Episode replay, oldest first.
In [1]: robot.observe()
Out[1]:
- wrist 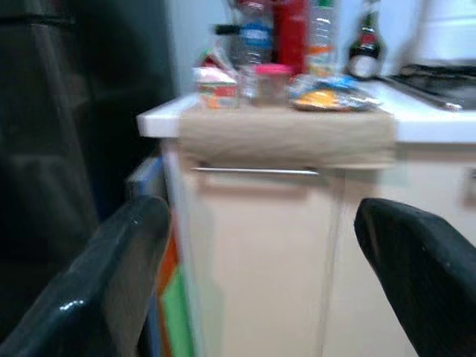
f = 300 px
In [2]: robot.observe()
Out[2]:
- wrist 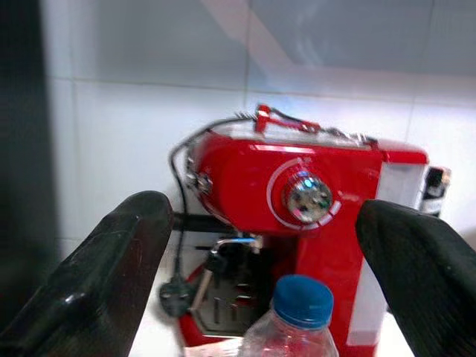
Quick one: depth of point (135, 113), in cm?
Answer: 49.3
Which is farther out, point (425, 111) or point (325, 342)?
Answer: point (425, 111)
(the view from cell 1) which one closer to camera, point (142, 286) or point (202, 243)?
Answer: point (142, 286)
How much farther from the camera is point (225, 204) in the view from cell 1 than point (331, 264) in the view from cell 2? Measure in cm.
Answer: 25.5
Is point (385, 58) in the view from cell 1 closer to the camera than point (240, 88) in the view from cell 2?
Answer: nope
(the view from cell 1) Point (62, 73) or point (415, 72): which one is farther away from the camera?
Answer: point (415, 72)
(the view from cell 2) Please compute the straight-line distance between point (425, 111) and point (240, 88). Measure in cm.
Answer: 31.7
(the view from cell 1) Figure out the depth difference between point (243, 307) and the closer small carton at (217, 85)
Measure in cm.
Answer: 15.1
